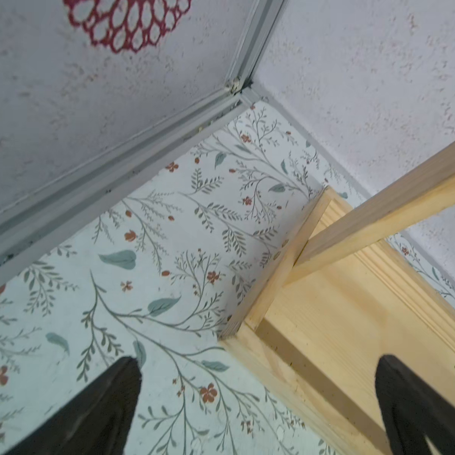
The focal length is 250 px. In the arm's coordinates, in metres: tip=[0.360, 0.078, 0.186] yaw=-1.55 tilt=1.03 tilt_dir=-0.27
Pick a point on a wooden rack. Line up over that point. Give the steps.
Wooden rack: at (338, 305)
Spot straight below the gripper: (181, 371)
Gap right in the image ~ 0.192 m
Gap up in the image ~ 0.072 m
Image right, in the arm's axes = (cos(yaw), sin(yaw)) = (cos(-1.55), sin(-1.55)) = (0.021, -1.000)
Image up, in the arm's axes = (-sin(yaw), cos(yaw)) = (1.000, 0.021)
Move = gap right * image right + gap up * image up = 0.192 * (0.021, -1.000) + 0.072 * (1.000, 0.021) = (0.076, -0.190) m
New position = tip + move = (0.360, 0.078) + (0.076, -0.190) = (0.436, -0.112) m
Length of the move = sqrt(0.076**2 + (-0.190)**2) = 0.205 m
Lined up to begin with (within 0.02 m)? 0.205 >= 0.02, so no
